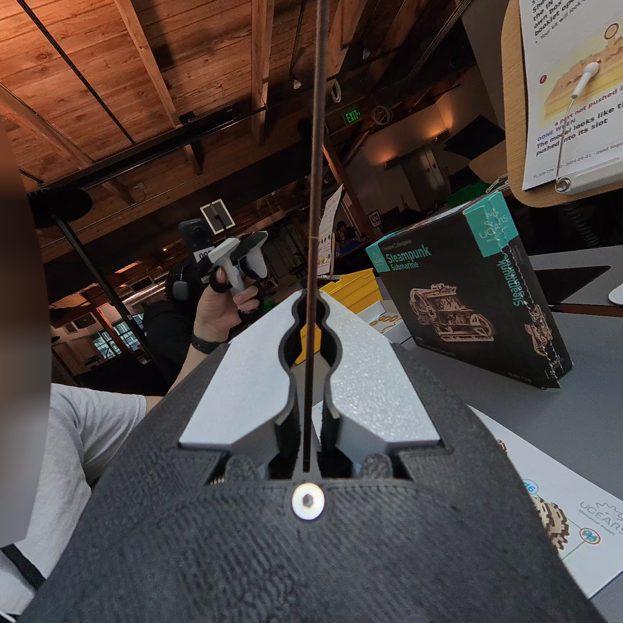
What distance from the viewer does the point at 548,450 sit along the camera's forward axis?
187mm

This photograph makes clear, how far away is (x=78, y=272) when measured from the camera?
4619 mm

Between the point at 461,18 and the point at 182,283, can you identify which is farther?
the point at 461,18

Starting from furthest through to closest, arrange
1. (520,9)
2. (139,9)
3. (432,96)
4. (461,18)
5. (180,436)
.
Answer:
(432,96), (461,18), (139,9), (520,9), (180,436)

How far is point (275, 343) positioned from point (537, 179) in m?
0.340

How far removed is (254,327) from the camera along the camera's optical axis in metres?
0.104

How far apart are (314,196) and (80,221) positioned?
5.871 m

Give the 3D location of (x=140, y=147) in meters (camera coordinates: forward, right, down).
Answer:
(3.307, -2.087, -1.988)

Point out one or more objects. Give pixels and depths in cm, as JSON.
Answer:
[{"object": "grey table", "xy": [581, 340], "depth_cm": 25.9}, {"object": "open instruction booklet", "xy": [564, 507], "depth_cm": 15.4}, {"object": "dark kit box", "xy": [467, 289], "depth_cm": 24.3}, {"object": "sheet", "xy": [315, 167], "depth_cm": 9.5}]

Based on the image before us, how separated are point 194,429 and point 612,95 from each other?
375 millimetres

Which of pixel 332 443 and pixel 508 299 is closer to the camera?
pixel 332 443

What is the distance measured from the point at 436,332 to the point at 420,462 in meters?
0.309

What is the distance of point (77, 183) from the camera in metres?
3.263

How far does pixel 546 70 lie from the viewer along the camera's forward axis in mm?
264

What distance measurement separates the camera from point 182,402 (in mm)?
74

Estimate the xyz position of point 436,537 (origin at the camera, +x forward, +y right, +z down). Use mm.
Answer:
(45, 21, 38)

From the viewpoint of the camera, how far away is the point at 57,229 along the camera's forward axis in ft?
14.389

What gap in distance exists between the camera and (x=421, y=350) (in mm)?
398
